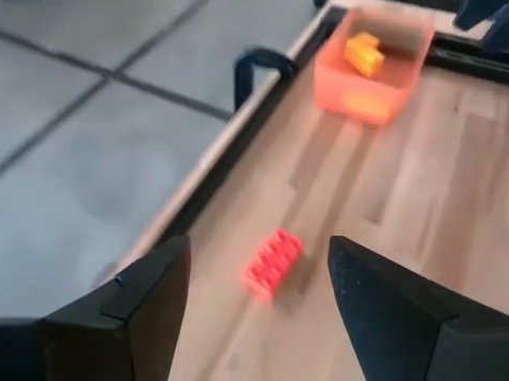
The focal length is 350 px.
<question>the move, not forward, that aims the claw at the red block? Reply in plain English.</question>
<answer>To face the red block head-on, the hand should translate 33 mm to the right and 118 mm down.</answer>
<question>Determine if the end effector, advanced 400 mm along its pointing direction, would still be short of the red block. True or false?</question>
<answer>False.</answer>
